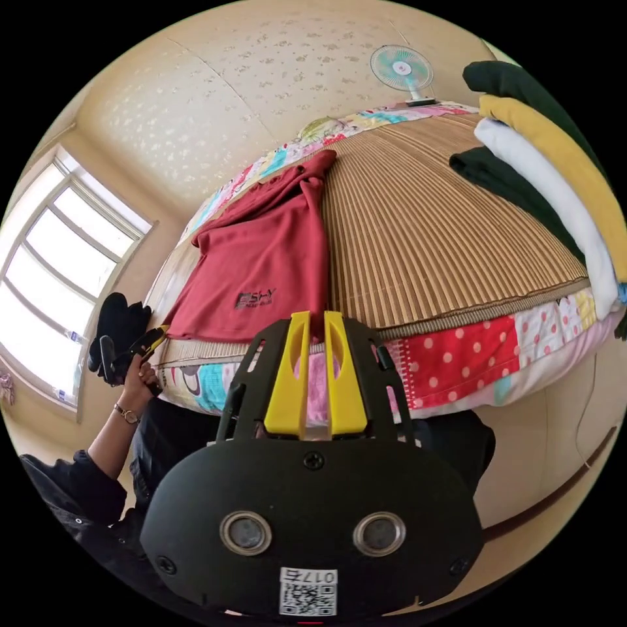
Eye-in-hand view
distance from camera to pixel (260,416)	2.4in
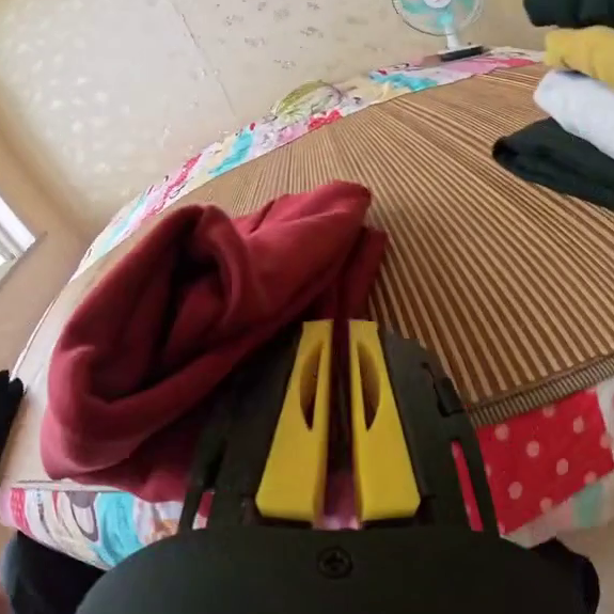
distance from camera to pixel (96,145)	54.3in
